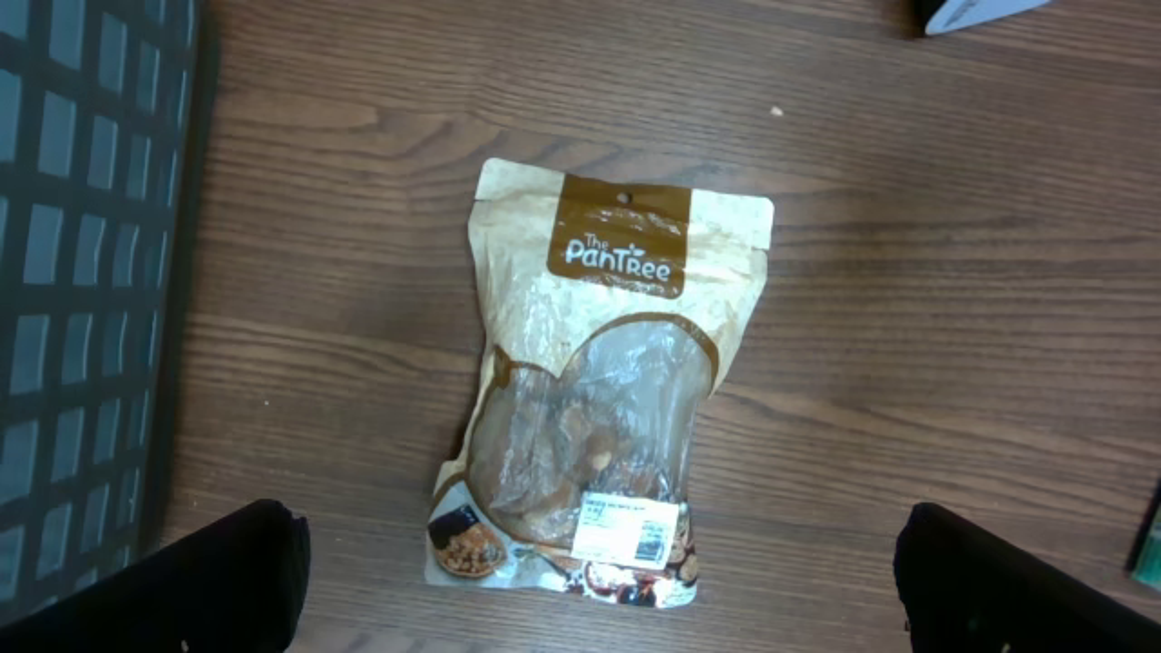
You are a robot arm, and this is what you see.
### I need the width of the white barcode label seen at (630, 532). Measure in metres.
Something like 0.036 metres.

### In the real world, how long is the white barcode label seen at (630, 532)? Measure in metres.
That's around 0.051 metres.

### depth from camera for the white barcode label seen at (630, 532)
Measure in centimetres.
I'd estimate 29.6 centimetres.

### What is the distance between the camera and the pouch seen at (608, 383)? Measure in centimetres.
29.7 centimetres, roughly.

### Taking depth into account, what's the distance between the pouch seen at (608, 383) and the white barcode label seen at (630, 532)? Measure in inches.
3.0 inches

